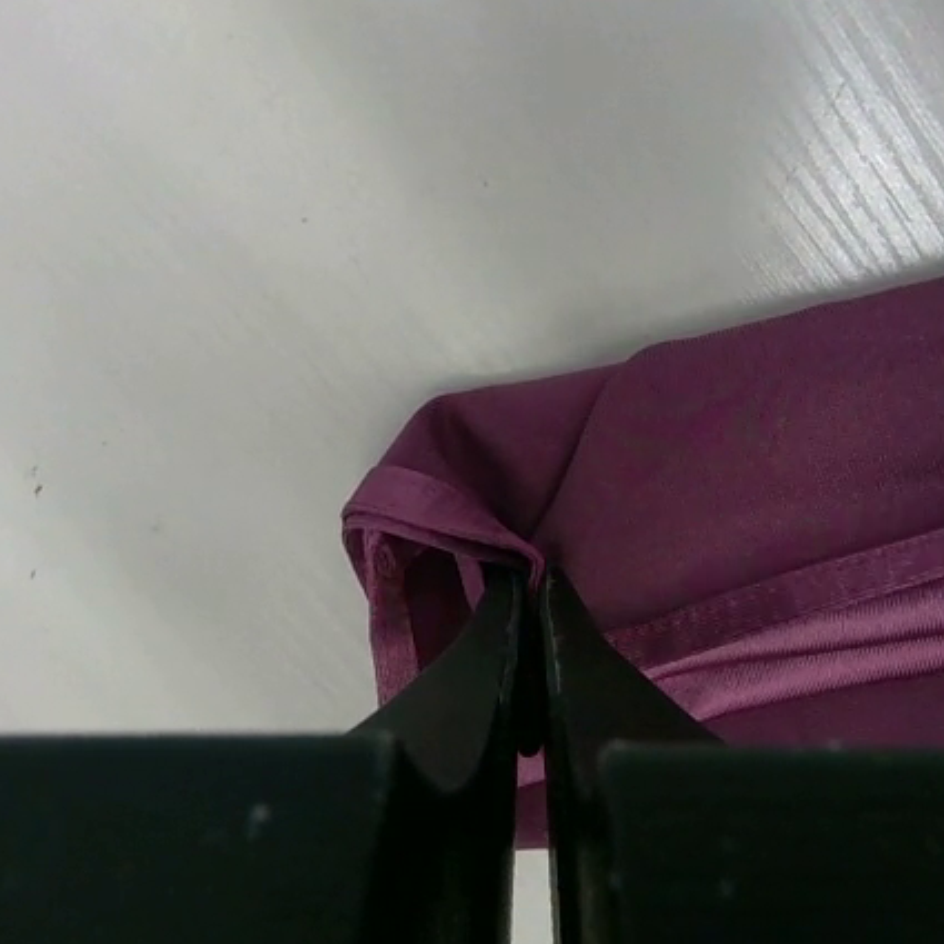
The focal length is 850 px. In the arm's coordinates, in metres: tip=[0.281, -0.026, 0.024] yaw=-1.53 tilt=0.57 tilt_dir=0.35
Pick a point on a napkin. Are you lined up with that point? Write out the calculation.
Napkin: at (902, 460)
Where the gripper would land: (558, 569)
Error right in the picture ≈ 0.058 m
Error up in the picture ≈ 0.024 m
Picture right, in the arm's axes = (cos(yaw), sin(yaw)) = (cos(-1.53), sin(-1.53)) = (0.041, -0.999)
Picture up, in the arm's axes = (-sin(yaw), cos(yaw)) = (0.999, 0.041)
Move = error right * picture right + error up * picture up = 0.058 * (0.041, -0.999) + 0.024 * (0.999, 0.041) = (0.026, -0.057) m
Target = tip + move = (0.281, -0.026) + (0.026, -0.057) = (0.307, -0.083) m
Length of the move = sqrt(0.026^2 + (-0.057)^2) = 0.063 m
Lined up (within 0.02 m)? 0.063 >= 0.02, so no
